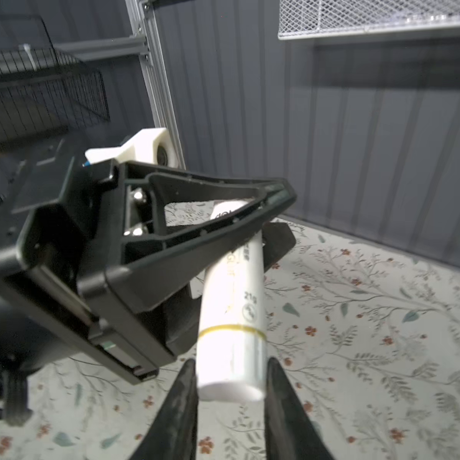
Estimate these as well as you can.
(1) What's the stick @ (232, 302)'s width?
Solution: 23 mm
(2) What's the distance from my viewpoint to the stick @ (232, 302)?
Solution: 90 mm
